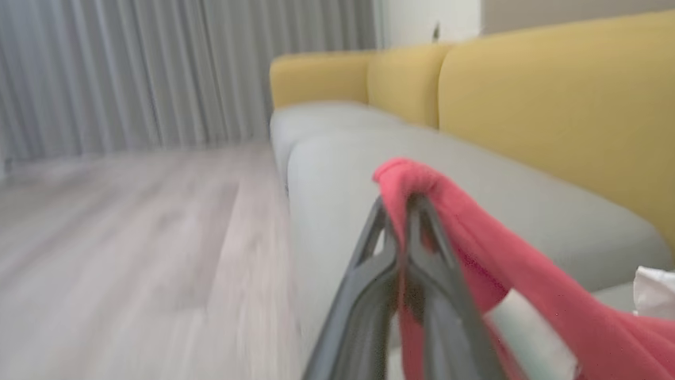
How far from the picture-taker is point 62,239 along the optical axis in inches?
67.30

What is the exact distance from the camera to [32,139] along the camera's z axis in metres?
3.327

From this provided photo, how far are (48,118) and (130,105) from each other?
59.9cm

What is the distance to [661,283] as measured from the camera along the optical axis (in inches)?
10.04

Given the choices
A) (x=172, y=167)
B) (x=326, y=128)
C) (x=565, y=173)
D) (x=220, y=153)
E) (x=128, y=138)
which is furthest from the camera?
(x=128, y=138)

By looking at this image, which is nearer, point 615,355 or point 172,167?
point 615,355

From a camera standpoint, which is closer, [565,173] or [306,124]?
[565,173]

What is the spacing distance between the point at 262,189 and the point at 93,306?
1018 millimetres

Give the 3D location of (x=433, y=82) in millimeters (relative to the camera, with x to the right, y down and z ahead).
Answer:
(399, -452, 1571)

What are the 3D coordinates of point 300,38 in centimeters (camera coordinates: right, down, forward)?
(-31.3, -130.0, 336.5)

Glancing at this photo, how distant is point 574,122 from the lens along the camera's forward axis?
30.65 inches

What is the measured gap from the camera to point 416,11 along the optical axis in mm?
2410

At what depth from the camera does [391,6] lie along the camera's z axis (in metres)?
2.882

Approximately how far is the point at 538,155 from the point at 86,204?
2146 millimetres

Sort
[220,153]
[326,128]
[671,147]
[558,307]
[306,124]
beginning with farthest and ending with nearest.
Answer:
1. [220,153]
2. [306,124]
3. [326,128]
4. [671,147]
5. [558,307]

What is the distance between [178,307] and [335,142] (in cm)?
64.1

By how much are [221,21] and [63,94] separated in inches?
52.35

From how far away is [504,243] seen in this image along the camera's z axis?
99mm

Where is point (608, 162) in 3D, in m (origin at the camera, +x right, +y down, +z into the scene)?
(0.538, -0.054, 0.696)

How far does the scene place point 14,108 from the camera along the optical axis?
10.673ft

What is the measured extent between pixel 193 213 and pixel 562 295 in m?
1.889

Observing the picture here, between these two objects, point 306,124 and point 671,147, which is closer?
point 671,147

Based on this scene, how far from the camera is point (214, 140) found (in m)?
3.505
